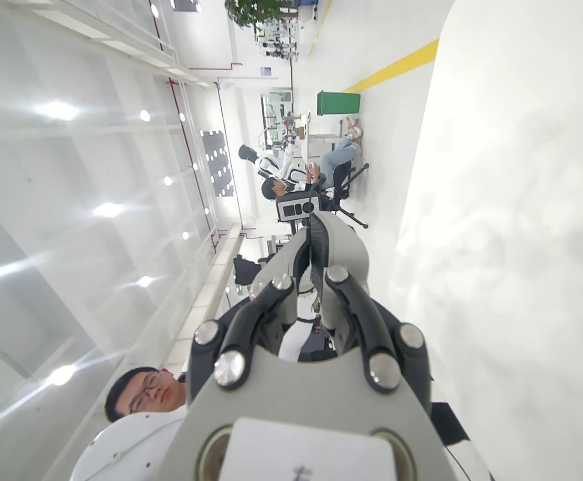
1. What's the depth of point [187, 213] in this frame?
18.3ft
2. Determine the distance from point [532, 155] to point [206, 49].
24.9ft
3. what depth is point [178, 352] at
15.9ft
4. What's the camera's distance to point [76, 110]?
10.7ft
